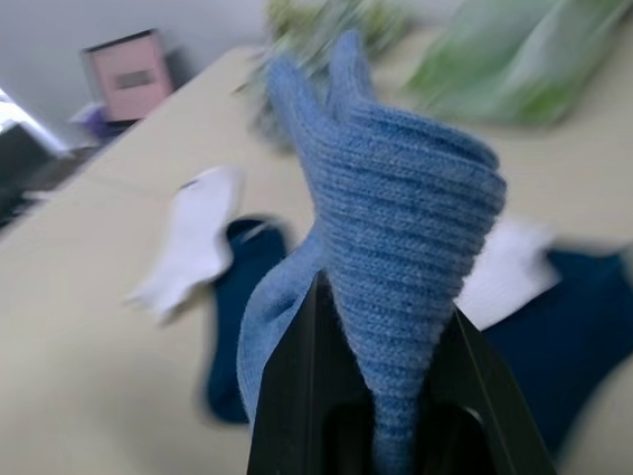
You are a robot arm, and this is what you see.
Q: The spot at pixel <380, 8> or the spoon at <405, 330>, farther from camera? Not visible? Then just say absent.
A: absent
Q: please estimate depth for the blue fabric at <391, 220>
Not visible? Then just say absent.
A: From the lens, the blue fabric at <391, 220> is about 57 mm away.
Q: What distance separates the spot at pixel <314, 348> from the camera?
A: The spot at pixel <314, 348> sits 63 mm from the camera.
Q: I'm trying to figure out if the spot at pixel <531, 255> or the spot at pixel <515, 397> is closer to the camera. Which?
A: In this photo, of the spot at pixel <531, 255> and the spot at pixel <515, 397>, the one closer to the camera is the spot at pixel <515, 397>.
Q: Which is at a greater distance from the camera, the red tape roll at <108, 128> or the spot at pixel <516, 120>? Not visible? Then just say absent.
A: absent
